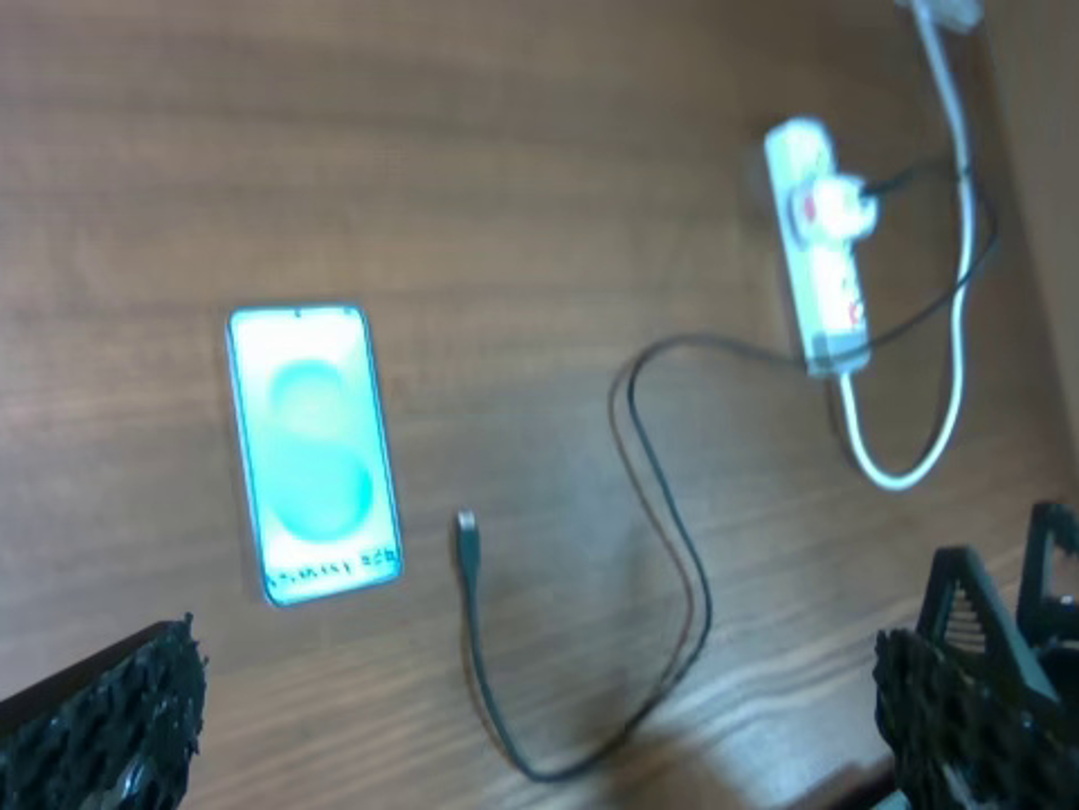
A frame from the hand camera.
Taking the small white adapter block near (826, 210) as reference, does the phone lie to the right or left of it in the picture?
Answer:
left
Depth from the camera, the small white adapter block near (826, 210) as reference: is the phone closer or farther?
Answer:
closer
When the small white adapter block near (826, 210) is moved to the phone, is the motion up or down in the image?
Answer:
down
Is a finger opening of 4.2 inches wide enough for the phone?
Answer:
Yes.
